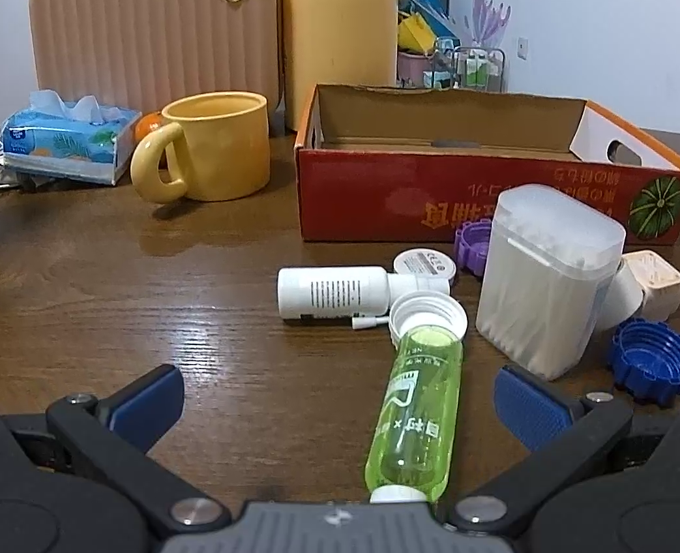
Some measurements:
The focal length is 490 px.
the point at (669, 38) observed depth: 880mm
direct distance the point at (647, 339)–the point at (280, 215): 281mm
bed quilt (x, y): Bed quilt not visible
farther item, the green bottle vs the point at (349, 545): The green bottle
